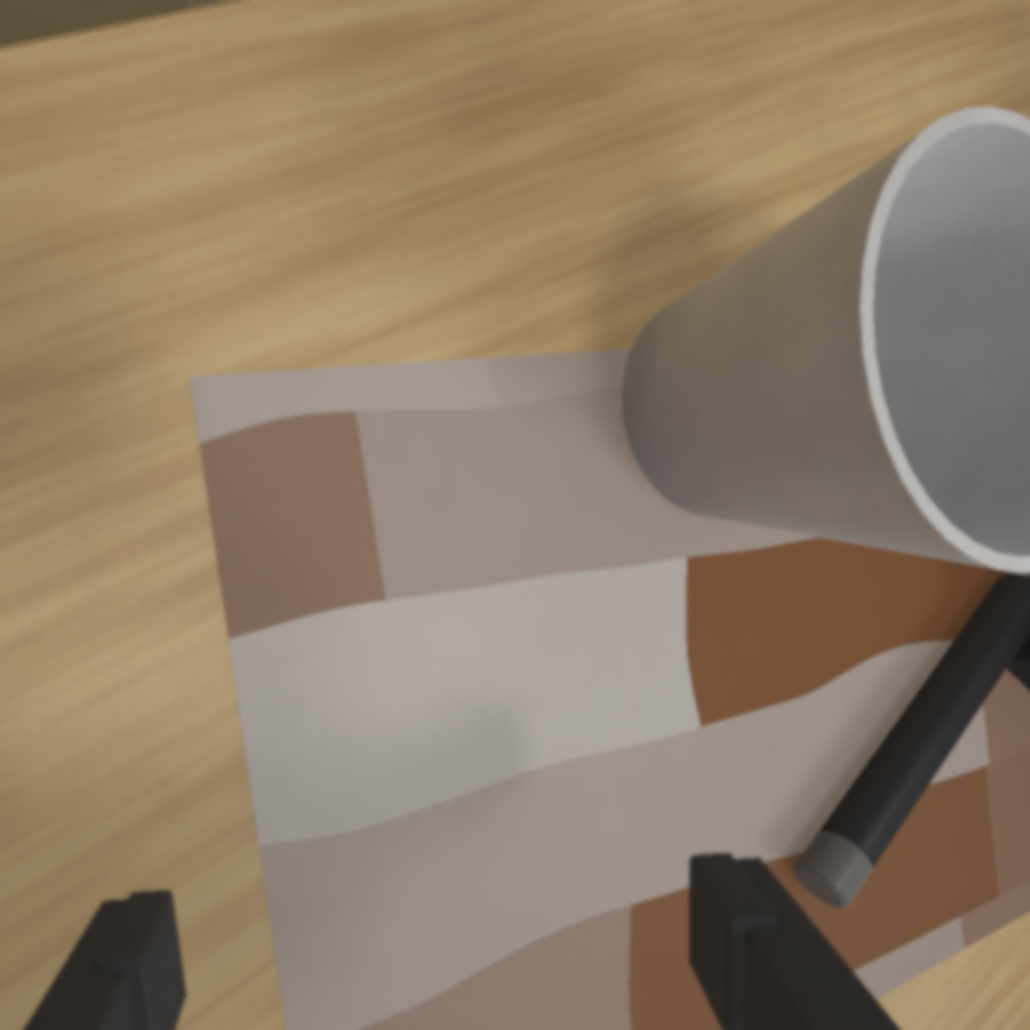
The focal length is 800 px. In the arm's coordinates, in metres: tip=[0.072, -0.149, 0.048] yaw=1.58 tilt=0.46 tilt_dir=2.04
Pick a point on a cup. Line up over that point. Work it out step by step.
Cup: at (952, 356)
Where the gripper would land: (331, 823)
Offset right in the image ~ 0.152 m
Offset up in the image ~ 0.098 m
Image right, in the arm's axes = (cos(yaw), sin(yaw)) = (cos(1.58), sin(1.58)) = (-0.009, 1.000)
Image up, in the arm's axes = (-sin(yaw), cos(yaw)) = (-1.000, -0.009)
Move = offset right * image right + offset up * image up = 0.152 * (-0.009, 1.000) + 0.098 * (-1.000, -0.009) = (-0.099, 0.151) m
Goal = tip + move = (0.072, -0.149) + (-0.099, 0.151) = (-0.027, 0.002) m
Length of the move = sqrt((-0.099)**2 + 0.151**2) = 0.181 m
Lined up before moving (within 0.02 m)? 0.181 >= 0.02, so no
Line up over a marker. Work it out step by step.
Marker: at (921, 740)
Where the gripper would land: (331, 823)
Offset right in the image ~ 0.179 m
Offset up in the image ~ -0.009 m (measured parallel to the ground, though from here the point appears above the landing spot)
Image right, in the arm's axes = (cos(yaw), sin(yaw)) = (cos(1.58), sin(1.58)) = (-0.009, 1.000)
Image up, in the arm's axes = (-sin(yaw), cos(yaw)) = (-1.000, -0.009)
Move = offset right * image right + offset up * image up = 0.179 * (-0.009, 1.000) + (-0.009) * (-1.000, -0.009) = (0.007, 0.179) m
Goal = tip + move = (0.072, -0.149) + (0.007, 0.179) = (0.079, 0.030) m
Length of the move = sqrt(0.007**2 + 0.179**2) = 0.179 m
Lined up before moving (within 0.02 m)? 0.179 >= 0.02, so no
